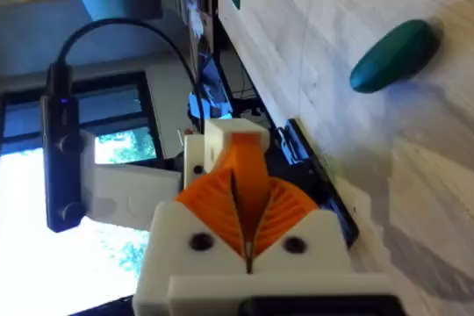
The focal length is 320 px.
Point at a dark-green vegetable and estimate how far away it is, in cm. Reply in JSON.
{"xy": [394, 54], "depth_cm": 23.5}
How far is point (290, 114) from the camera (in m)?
0.517
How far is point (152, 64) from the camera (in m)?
4.347
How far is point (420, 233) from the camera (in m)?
0.284
